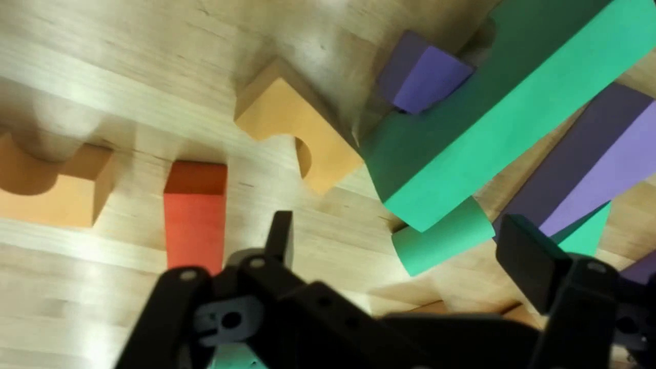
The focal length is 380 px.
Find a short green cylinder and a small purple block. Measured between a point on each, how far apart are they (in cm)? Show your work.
Short green cylinder: at (443, 236), depth ≈ 29.3 cm
Small purple block: at (430, 76), depth ≈ 20.5 cm
Difference across the image ≈ 10.5 cm
Depth difference = 29.3 - 20.5 = 8.8 cm
Total distance = sqrt(difference across the image^2 + depth difference^2) = sqrt(10.5^2 + 8.8^2) = 13.7 cm
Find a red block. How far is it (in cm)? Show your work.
Pixel: (194, 225)
Edges: (164, 215), (224, 218)
Span in the image = sqrt((224 - 164)^2 + (218 - 215)^2) = 60 px
Real span ≈ 3.6 cm
Depth = focal length * real span / span in the image = 380 * 3.6 / 60 = 22.8 cm
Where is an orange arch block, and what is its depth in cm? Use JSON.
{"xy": [286, 113], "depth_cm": 20.7}
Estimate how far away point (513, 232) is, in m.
0.148
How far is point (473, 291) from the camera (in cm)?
40.0
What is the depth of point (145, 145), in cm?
24.6
